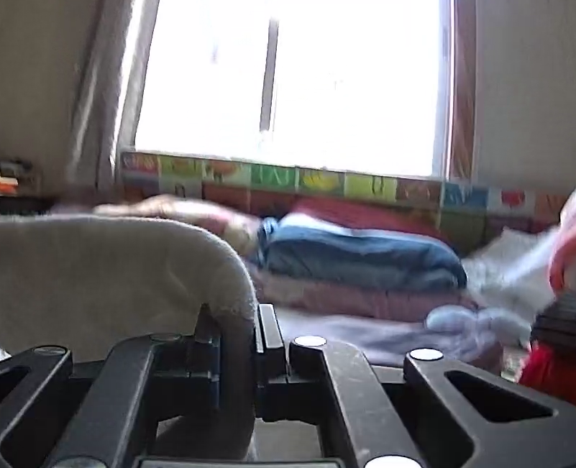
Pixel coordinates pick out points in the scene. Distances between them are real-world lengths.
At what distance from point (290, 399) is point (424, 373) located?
2.6 centimetres

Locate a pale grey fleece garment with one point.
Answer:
[42, 273]

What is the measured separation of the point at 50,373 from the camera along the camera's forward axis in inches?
3.11

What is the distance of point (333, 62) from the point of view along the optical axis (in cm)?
197.0

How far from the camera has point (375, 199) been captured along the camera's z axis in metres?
1.818

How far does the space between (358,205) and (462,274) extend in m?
0.507

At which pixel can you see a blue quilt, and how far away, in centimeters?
(358, 259), 141.5 centimeters

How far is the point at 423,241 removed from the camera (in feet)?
4.776

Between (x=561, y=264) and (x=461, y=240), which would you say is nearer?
(x=561, y=264)

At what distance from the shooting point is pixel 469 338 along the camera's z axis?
0.609 metres

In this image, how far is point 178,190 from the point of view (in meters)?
1.916

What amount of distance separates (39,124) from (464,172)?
1704 mm

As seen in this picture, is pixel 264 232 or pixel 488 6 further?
pixel 488 6

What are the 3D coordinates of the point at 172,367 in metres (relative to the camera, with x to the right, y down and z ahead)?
(-0.021, 0.025, 0.097)

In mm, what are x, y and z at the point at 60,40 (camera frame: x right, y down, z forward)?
(-964, -818, 2030)

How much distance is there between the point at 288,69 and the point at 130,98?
2.038 ft

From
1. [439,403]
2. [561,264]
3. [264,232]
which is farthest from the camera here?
[264,232]

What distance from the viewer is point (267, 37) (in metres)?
1.986

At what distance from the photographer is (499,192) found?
1.747 metres
